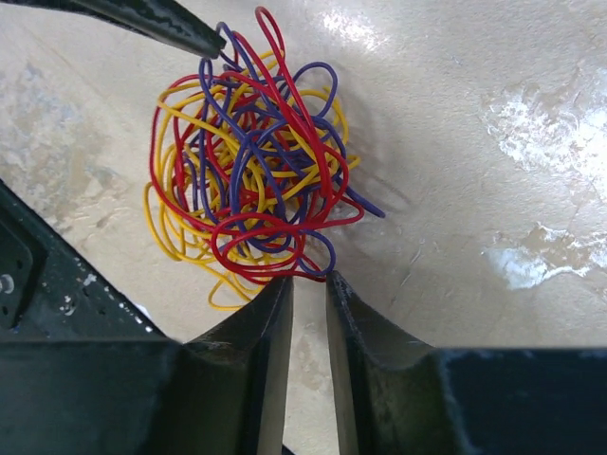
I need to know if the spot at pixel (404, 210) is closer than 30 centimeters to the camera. yes
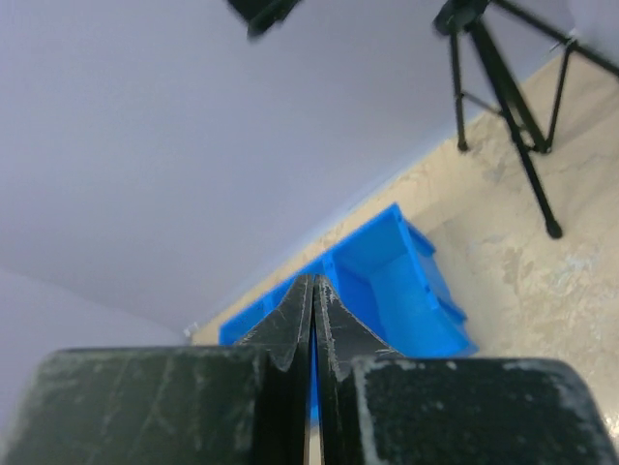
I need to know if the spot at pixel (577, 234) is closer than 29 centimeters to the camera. no
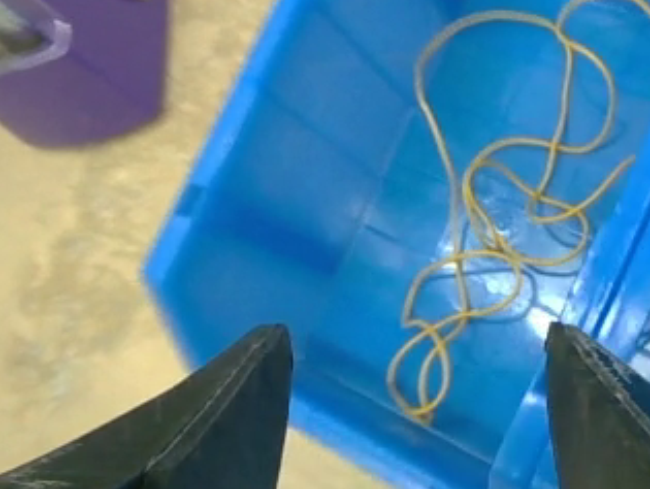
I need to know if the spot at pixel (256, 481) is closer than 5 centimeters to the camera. no
